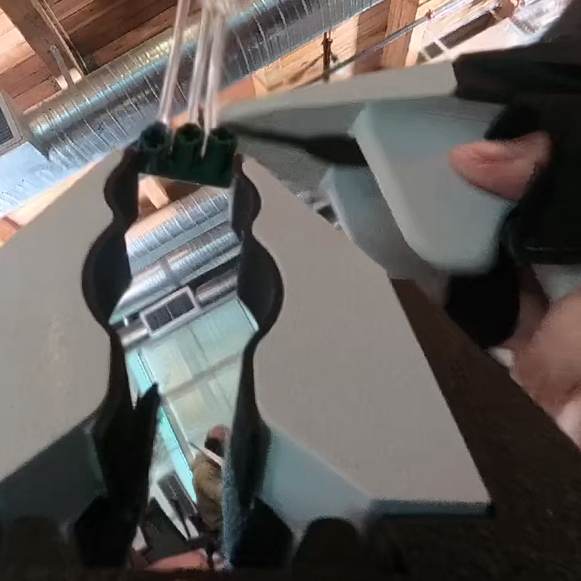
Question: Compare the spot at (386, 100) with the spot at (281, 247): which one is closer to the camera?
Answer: the spot at (281, 247)

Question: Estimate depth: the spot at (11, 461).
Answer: 6.4 cm

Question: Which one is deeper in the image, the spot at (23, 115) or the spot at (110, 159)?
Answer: the spot at (23, 115)

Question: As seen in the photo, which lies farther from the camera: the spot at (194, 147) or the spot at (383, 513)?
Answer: the spot at (194, 147)

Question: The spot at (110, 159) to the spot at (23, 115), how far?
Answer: 283.5 cm

